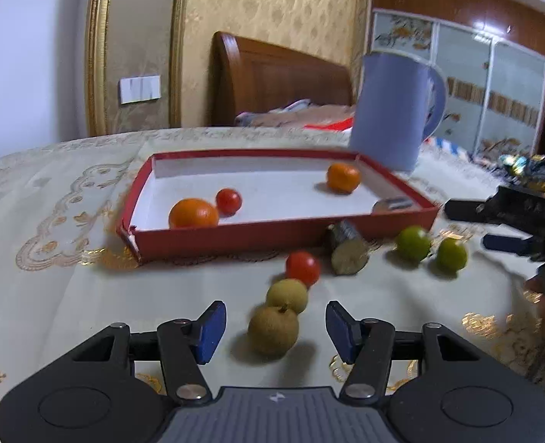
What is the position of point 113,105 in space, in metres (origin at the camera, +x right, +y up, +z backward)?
(-0.536, 0.398, -0.806)

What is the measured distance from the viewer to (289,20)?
5.043 ft

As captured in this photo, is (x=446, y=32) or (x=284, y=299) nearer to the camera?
(x=284, y=299)

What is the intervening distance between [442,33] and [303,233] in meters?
3.844

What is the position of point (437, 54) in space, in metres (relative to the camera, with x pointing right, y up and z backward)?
(2.005, 2.091, -2.664)

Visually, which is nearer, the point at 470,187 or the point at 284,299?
the point at 284,299

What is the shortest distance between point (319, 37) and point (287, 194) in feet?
7.046

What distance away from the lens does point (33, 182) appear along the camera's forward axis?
1.138ft

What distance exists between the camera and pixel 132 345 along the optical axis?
0.276 feet

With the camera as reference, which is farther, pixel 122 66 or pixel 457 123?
pixel 457 123

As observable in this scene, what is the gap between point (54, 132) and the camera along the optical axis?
0.718m

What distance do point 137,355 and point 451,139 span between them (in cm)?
383.0

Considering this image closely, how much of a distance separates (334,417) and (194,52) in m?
1.323

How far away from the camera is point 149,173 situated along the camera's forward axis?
0.334 metres

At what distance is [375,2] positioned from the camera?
2738 millimetres

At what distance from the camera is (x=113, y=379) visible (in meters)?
0.056

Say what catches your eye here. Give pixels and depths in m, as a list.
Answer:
- red tray (279, 234): 0.237 m
- small red tomato (228, 200): 0.288 m
- brownish pear-like fruit (273, 330): 0.147 m
- cut cucumber-like stub (347, 253): 0.224 m
- yellow-green fruit (288, 296): 0.175 m
- tablecloth (68, 275): 0.192 m

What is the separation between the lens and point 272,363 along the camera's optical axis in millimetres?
150
